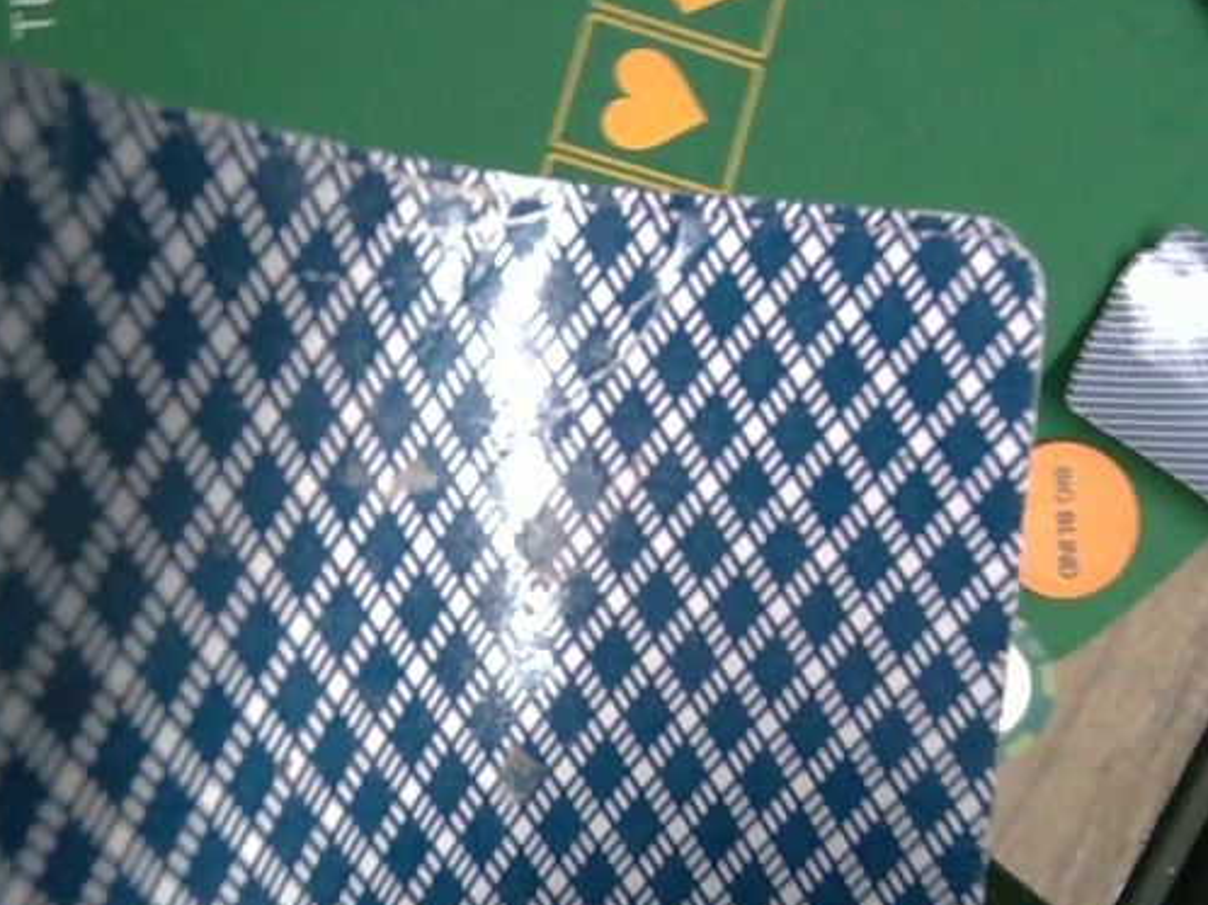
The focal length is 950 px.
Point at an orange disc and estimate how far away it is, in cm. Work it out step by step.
Position in the image: (1083, 508)
Edge pixels: (1078, 596), (1085, 444)
Size in pixels = sqrt((1085 - 1078)^2 + (596 - 444)^2) = 152 px
Real size: about 4.7 cm
Depth = focal length * real size / size in pixels = 950 * 4.7 / 152 = 29.4 cm
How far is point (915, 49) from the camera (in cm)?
29.6
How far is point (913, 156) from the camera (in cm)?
29.5
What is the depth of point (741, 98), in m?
0.291
